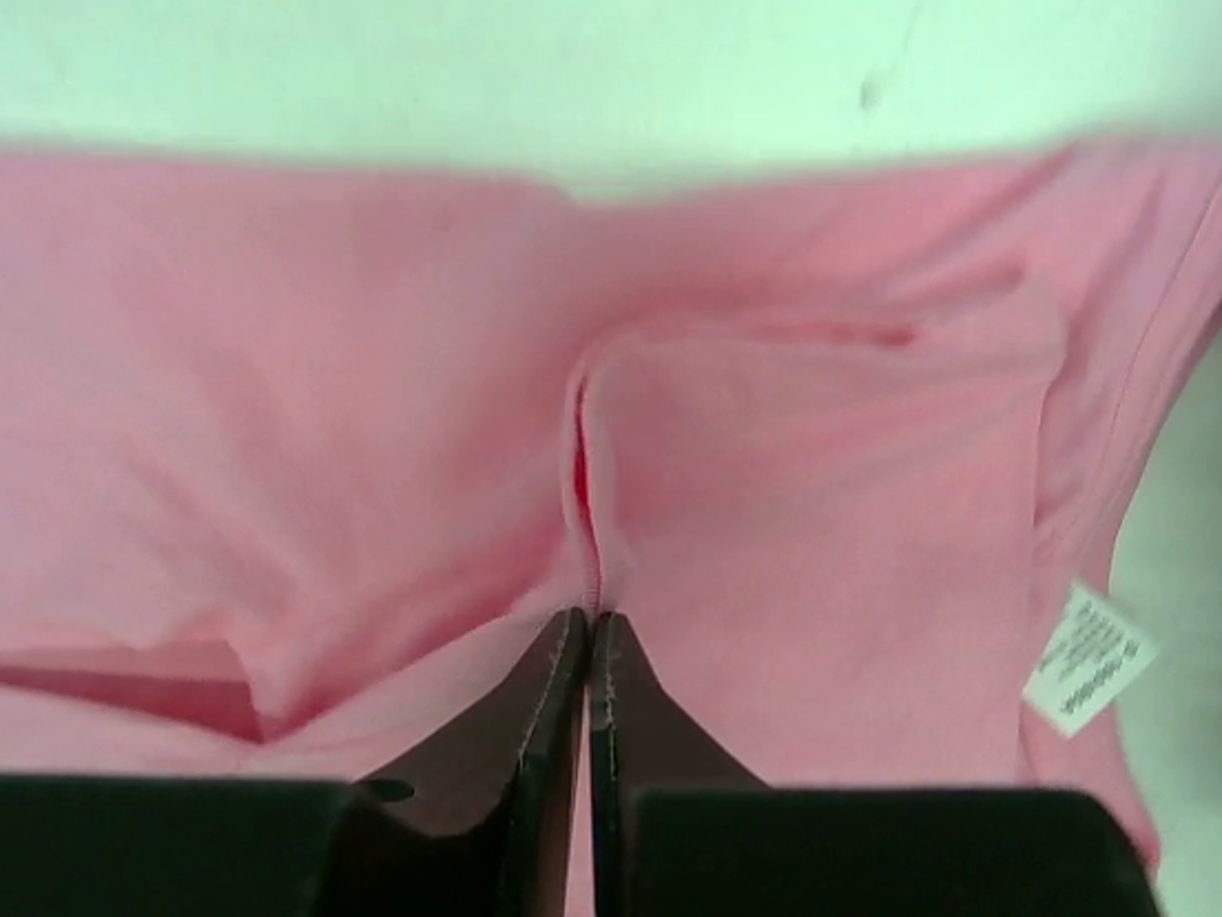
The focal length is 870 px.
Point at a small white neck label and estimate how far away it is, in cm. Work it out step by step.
Pixel: (1096, 654)
Opposite edges: (1035, 708), (1120, 615)
Span in the image = √((1120 - 1035)² + (708 - 615)²) = 126 px
Physical span ≈ 3.2 cm
Distance = focal length × physical span / span in the image = 870 × 3.2 / 126 = 22.1 cm
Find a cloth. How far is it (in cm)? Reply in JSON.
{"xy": [284, 439], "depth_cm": 21.3}
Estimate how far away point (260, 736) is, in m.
0.226
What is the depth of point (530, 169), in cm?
19.6
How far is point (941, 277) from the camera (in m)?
0.194
